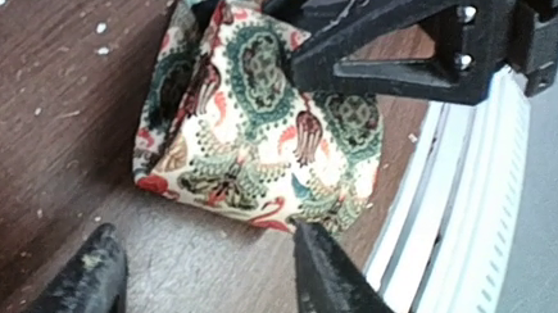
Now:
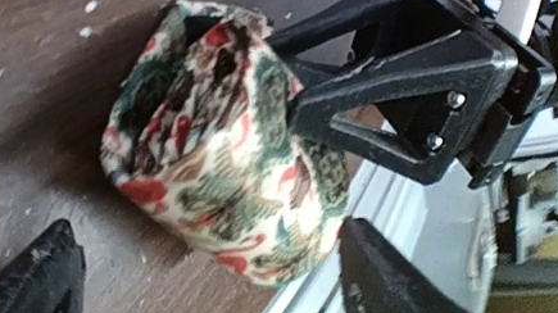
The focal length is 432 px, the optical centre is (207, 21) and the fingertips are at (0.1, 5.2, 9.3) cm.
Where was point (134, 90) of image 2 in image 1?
[158, 87]
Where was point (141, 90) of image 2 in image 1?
[165, 85]
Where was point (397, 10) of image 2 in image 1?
out of view
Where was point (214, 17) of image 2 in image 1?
out of view
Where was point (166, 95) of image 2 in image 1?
[189, 82]
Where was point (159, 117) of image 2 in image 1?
[183, 100]
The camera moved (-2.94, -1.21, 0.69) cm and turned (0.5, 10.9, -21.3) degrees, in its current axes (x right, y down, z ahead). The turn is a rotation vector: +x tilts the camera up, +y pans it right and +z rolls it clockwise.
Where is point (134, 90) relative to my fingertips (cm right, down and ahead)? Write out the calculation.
In image 1: (158, 87)
Lens distortion: small
With the camera's turn undone = (158, 87) rotated by (-0.5, -10.9, 21.3) degrees = (51, 55)
Parallax in x = 51 − 134 = -83 px
Pixels from centre = 51 − 207 = -156 px
Depth = (focal length × move right − pixels from centre × move ahead) / parallax = (432 × (-2.94) − (-156) × 0.69) / (-83) = (-1270.08 − (-107.64)) / (-83) = -1162.44 / (-83) = 14.0 cm
Right of the camera = (x − centre x) × depth / focal length = (134 − 207) × 14.0 / 432 = -2.4 cm
Down from the camera = (y − centre y) × depth / focal length = (90 − 21) × 14.0 / 432 = 2.2 cm
From the fingertips = (right, down, depth) − fingertips = (-2.4, 2.2, 14.0) − (0.1, 5.2, 9.3) = (-2.5, -3.0, 4.7) cm
Between the fingers? no
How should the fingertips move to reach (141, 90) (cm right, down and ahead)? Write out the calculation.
In image 1: (165, 85)
Lens distortion: small
With the camera's turn undone = (165, 85) rotated by (-0.5, -10.9, 21.3) degrees = (59, 55)
Parallax in x = 59 − 141 = -82 px
Pixels from centre = 59 − 207 = -148 px
Depth = (focal length × move right − pixels from centre × move ahead) / parallax = (432 × (-2.94) − (-148) × 0.69) / (-82) = (-1270.08 − (-102.12)) / (-82) = -1167.96 / (-82) = 14.2 cm
Right of the camera = (x − centre x) × depth / focal length = (141 − 207) × 14.2 / 432 = -2.2 cm
Down from the camera = (y − centre y) × depth / focal length = (90 − 21) × 14.2 / 432 = 2.3 cm
From the fingertips = (right, down, depth) − fingertips = (-2.2, 2.3, 14.2) − (0.1, 5.2, 9.3) = (-2.3, -2.9, 4.9) cm
Between the fingers? no
